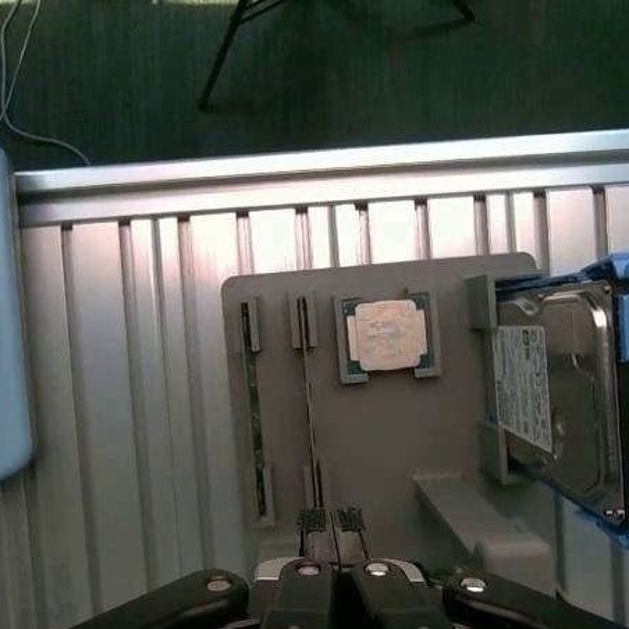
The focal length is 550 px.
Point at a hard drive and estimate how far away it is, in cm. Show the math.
Position in the image: (580, 404)
Opposite edges: (579, 282), (583, 508)
Apparent size = √((583 - 579)² + (508 - 282)²) = 226 px
Physical size ≈ 10.1 cm
Distance from the camera = focal length · physical size / apparent size = 550 · 10.1 / 226 = 24.6 cm
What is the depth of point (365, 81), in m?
1.156
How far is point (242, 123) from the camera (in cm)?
115.9
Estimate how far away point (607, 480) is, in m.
0.222
